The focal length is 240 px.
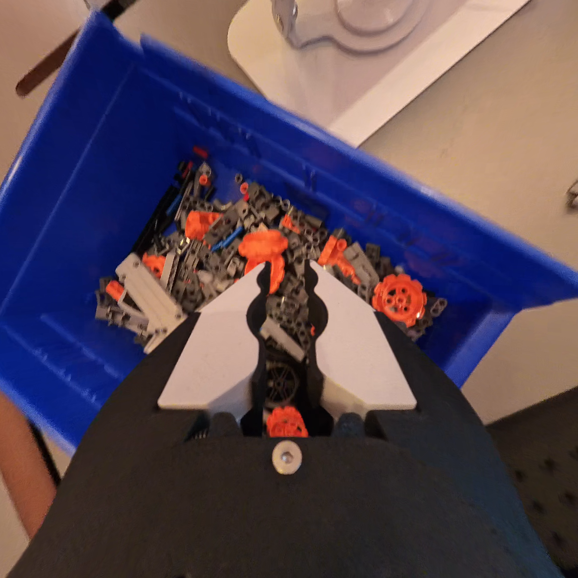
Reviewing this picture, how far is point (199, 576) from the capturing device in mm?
36

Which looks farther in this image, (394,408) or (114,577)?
(394,408)

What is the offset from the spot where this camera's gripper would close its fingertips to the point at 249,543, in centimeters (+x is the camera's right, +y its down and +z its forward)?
(-0.6, 5.6, -11.3)

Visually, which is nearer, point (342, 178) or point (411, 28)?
point (342, 178)

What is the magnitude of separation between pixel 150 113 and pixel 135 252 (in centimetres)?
11.4

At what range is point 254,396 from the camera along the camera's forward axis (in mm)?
72

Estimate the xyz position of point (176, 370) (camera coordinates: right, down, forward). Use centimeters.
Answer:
(-3.3, 2.4, 7.2)

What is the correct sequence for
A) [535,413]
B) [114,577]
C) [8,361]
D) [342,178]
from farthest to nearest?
[535,413]
[8,361]
[342,178]
[114,577]

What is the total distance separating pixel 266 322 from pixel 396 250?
11.1cm

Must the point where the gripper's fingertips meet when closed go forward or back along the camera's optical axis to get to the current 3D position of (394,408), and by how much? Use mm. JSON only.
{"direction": "back", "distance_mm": 90}

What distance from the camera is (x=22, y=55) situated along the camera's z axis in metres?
0.264

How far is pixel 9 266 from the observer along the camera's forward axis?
162 millimetres

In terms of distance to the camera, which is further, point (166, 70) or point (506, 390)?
point (506, 390)

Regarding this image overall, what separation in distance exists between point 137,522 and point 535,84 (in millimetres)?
331

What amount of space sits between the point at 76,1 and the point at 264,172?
0.301 meters

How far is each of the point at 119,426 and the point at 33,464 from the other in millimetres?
319

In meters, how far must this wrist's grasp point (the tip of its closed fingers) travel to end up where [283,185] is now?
0.072

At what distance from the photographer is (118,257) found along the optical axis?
8.87 inches

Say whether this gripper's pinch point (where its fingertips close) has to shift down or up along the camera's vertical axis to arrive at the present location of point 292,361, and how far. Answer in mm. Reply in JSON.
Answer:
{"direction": "down", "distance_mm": 76}

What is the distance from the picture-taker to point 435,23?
19.7 cm

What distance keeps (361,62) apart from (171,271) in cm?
24.3

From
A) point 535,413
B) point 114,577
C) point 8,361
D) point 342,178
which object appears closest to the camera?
point 114,577

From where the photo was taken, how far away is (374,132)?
20.8cm

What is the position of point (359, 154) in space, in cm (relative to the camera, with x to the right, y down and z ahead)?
(3.2, -6.1, 11.1)

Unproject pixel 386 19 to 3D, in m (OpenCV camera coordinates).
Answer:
(0.078, -0.217, 0.196)

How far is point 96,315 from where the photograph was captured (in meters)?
0.224

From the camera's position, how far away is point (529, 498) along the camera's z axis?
0.172 m
